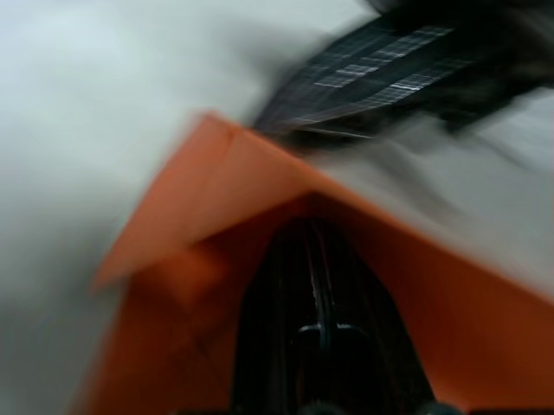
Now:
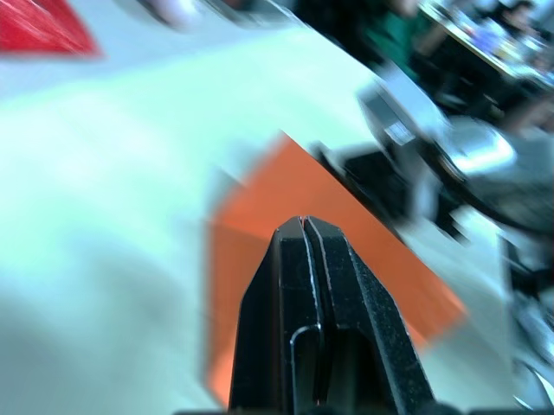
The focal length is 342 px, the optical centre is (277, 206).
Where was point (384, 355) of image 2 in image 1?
on the gripper
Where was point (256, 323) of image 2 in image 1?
on the gripper
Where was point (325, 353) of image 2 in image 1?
on the gripper
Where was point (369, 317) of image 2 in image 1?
on the gripper
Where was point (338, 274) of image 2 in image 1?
on the gripper
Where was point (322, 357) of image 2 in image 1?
on the gripper
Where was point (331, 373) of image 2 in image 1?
on the gripper
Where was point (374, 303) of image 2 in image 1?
on the gripper
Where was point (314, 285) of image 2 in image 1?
on the gripper
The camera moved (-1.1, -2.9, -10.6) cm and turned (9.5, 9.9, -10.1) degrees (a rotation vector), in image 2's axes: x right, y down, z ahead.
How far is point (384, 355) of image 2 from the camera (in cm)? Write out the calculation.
In image 1: it moves with the camera, so can't triangulate
Estimated depth ≈ 5.7 cm
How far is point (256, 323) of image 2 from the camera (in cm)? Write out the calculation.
In image 1: it moves with the camera, so can't triangulate
Estimated depth ≈ 6.3 cm
